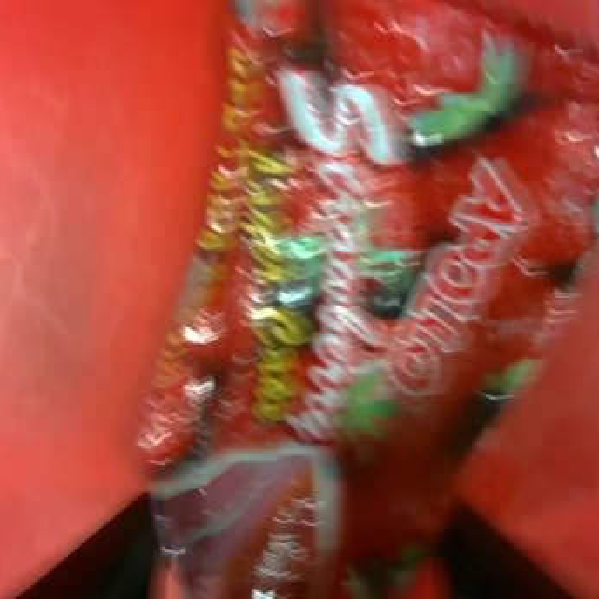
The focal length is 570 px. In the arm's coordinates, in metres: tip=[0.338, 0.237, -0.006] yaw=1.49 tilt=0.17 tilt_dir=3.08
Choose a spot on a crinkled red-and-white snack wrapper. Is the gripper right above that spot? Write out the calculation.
Crinkled red-and-white snack wrapper: at (356, 298)
Spot straight below the gripper: (298, 518)
Offset right in the image ≈ 0.008 m
Offset up in the image ≈ 0.040 m
Image right, in the arm's axes = (cos(yaw), sin(yaw)) = (cos(1.49), sin(1.49)) = (0.081, 0.997)
Image up, in the arm's axes = (-sin(yaw), cos(yaw)) = (-0.997, 0.081)
Move = offset right × image right + offset up × image up = 0.008 × (0.081, 0.997) + 0.040 × (-0.997, 0.081) = (-0.039, 0.011) m
New position = tip + move = (0.338, 0.237) + (-0.039, 0.011) = (0.299, 0.248) m
Length of the move = √((-0.039)² + 0.011²) = 0.041 m
Lined up (within 0.02 m)? 0.041 ≥ 0.02, so no
